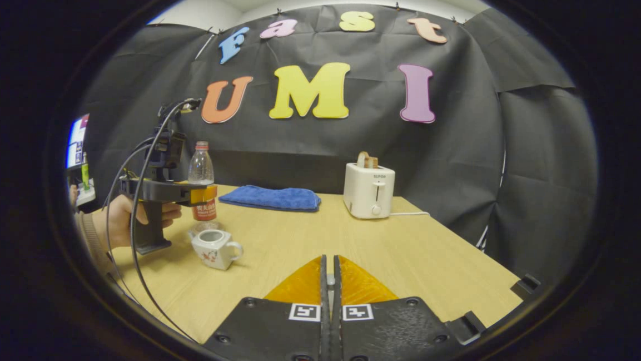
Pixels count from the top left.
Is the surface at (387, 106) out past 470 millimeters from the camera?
yes
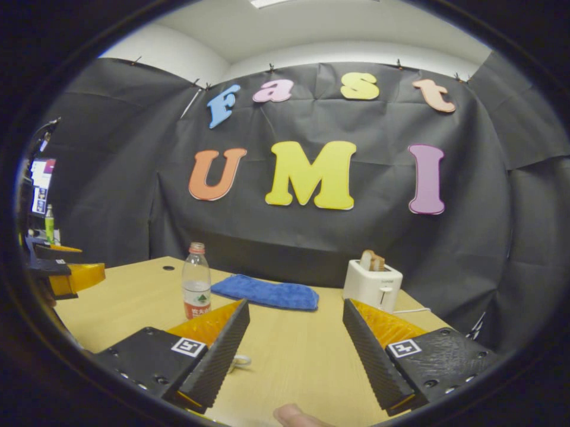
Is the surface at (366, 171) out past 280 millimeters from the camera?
yes
